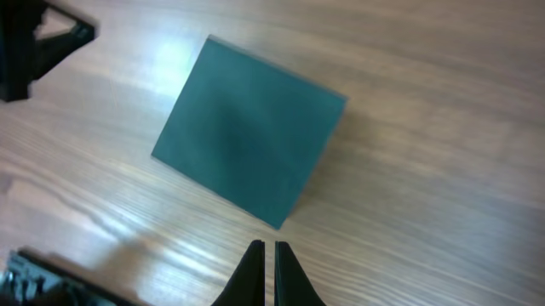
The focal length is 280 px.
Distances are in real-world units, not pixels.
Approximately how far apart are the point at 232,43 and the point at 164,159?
215 millimetres

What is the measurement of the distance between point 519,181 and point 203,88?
43.9 centimetres

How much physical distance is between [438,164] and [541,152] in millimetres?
124

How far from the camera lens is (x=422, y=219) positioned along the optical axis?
385 millimetres

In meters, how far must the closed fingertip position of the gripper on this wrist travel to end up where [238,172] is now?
0.26

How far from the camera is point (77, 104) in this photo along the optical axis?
498 mm

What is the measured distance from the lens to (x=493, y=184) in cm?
37.0

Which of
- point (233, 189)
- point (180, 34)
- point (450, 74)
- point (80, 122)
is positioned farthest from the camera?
point (80, 122)

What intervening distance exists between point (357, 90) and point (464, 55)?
0.496 feet

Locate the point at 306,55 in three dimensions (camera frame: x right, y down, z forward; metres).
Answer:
(0.056, -0.148, 0.423)

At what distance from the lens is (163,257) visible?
0.46 metres

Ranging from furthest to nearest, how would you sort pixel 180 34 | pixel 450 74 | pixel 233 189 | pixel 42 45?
pixel 180 34
pixel 450 74
pixel 233 189
pixel 42 45

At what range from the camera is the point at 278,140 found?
13.56 inches

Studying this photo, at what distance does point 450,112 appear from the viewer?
383 millimetres

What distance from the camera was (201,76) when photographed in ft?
1.20

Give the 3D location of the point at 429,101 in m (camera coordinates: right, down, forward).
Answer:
(0.226, -0.072, 0.389)

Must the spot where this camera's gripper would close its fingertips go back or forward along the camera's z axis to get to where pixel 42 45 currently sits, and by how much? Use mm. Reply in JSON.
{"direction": "forward", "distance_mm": 123}

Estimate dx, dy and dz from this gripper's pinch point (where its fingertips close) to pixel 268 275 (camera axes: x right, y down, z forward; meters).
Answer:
(-0.002, 0.155, 0.328)

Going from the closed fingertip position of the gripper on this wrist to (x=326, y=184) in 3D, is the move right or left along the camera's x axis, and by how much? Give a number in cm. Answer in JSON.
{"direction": "right", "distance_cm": 8.5}

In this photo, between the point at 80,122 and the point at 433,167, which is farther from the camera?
the point at 80,122

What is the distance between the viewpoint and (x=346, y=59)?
41.2cm

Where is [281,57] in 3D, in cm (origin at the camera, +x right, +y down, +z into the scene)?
(1.8, -14.8, 43.1)

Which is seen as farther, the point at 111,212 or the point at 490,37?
the point at 111,212

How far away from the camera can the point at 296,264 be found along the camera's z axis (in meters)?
0.07

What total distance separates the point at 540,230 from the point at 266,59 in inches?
17.49

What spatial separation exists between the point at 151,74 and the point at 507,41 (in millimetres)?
537
